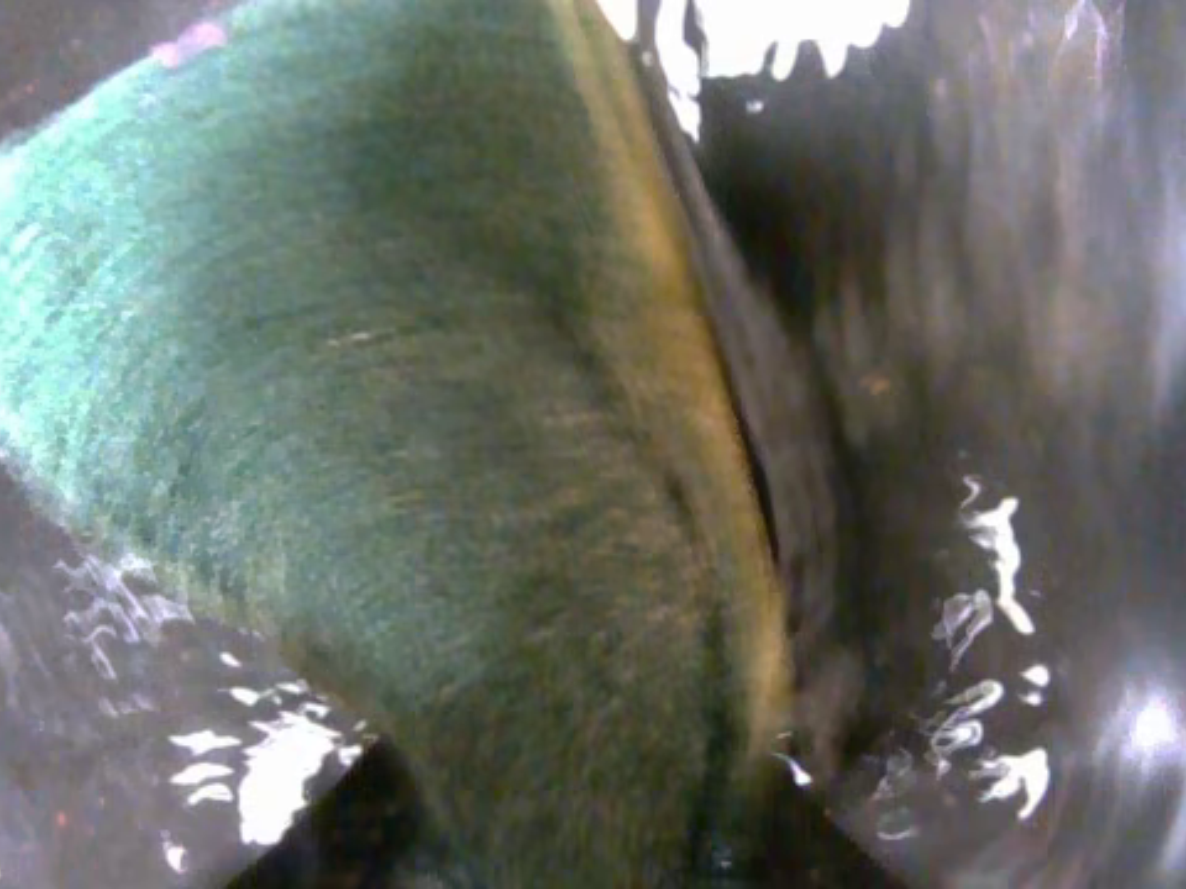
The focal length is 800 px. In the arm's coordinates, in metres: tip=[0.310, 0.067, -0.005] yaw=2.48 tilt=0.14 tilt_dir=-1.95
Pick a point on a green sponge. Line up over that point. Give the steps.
Green sponge: at (295, 300)
Where the gripper would land: (564, 735)
Offset right in the picture ≈ -0.027 m
Offset up in the picture ≈ 0.051 m
Picture right, in the arm's axes = (cos(yaw), sin(yaw)) = (cos(2.48), sin(2.48)) = (-0.789, 0.614)
Picture up, in the arm's axes = (-sin(yaw), cos(yaw)) = (-0.614, -0.789)
Move = offset right · picture right + offset up · picture up = -0.027 · (-0.789, 0.614) + 0.051 · (-0.614, -0.789) = (-0.010, -0.057) m
New position = tip + move = (0.310, 0.067) + (-0.010, -0.057) = (0.300, 0.010) m
Distance to move = √((-0.010)² + (-0.057)²) = 0.058 m
Lined up to begin with (within 0.02 m)? 0.058 ≥ 0.02, so no
